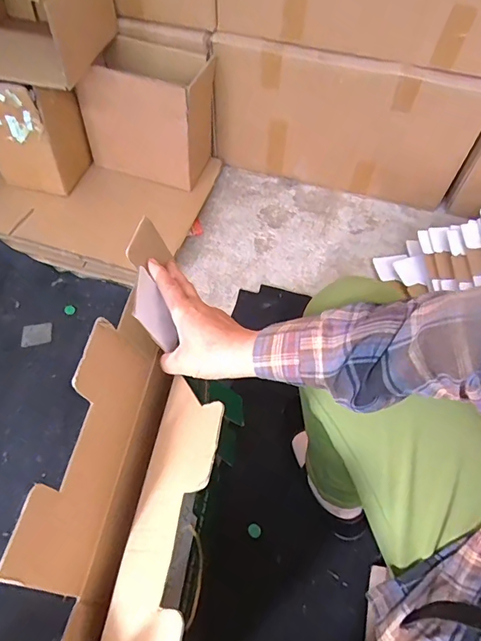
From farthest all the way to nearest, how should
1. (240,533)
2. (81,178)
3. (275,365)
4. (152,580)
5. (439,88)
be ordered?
1. (81,178)
2. (439,88)
3. (240,533)
4. (275,365)
5. (152,580)

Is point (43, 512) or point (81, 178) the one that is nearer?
point (43, 512)

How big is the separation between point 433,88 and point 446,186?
0.28m

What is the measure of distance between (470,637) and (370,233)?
868mm

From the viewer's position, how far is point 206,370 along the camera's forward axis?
415 millimetres

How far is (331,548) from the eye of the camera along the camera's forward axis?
0.71 meters

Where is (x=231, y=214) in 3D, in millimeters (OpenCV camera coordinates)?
(-24, -264, 1079)

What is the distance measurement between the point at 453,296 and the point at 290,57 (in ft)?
2.50

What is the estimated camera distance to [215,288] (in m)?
0.98

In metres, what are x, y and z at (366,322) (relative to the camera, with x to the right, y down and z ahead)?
(0.100, 0.001, 0.346)

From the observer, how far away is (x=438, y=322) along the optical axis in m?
0.31

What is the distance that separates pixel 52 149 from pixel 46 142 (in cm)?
2.0

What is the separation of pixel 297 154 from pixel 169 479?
97.0cm

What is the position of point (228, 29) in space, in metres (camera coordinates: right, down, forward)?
(-0.025, -0.631, 0.944)

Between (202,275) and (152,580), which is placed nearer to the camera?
(152,580)

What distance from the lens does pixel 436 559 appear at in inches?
15.72

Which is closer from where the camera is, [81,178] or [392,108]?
[392,108]

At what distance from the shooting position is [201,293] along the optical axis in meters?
0.98

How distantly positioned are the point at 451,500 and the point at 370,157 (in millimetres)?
891

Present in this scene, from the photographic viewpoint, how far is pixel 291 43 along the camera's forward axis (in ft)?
2.87

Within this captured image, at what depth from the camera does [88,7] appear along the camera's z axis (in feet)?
2.67

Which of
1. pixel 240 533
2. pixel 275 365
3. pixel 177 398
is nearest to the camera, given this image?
pixel 275 365

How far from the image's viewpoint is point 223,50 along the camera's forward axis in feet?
2.99
